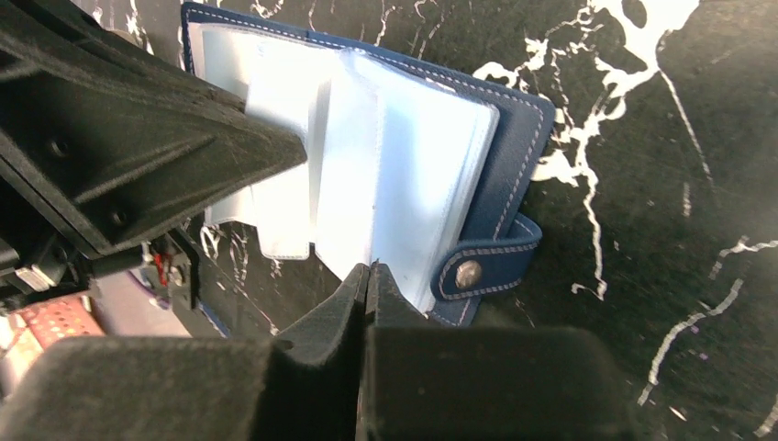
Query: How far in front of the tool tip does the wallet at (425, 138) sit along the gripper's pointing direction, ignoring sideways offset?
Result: I'd say 0.034 metres.
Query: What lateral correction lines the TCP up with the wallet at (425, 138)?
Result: It's 0.021 metres to the right.
